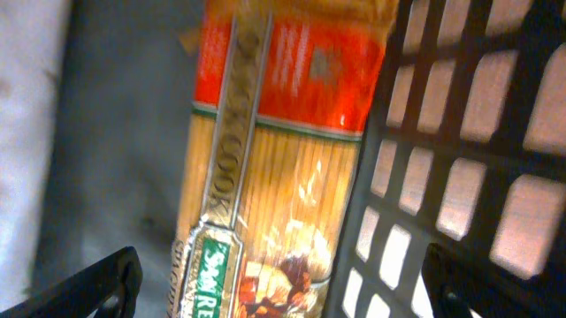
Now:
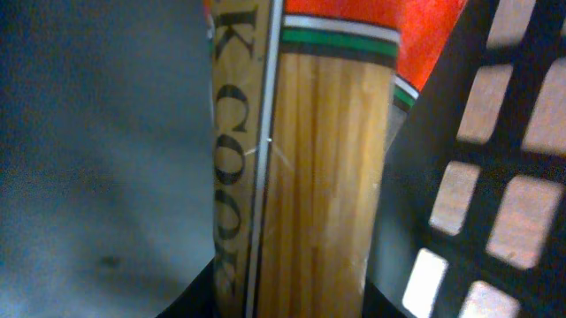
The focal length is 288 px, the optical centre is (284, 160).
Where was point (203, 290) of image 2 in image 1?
on the gripper
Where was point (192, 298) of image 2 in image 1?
on the gripper
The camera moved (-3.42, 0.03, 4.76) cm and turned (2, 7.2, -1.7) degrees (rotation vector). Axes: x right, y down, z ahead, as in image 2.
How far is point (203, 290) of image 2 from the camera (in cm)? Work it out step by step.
In image 1: it moves with the camera, so can't triangulate
Depth ≈ 6.8 cm
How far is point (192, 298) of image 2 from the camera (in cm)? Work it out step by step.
In image 1: it moves with the camera, so can't triangulate
Depth ≈ 6.5 cm
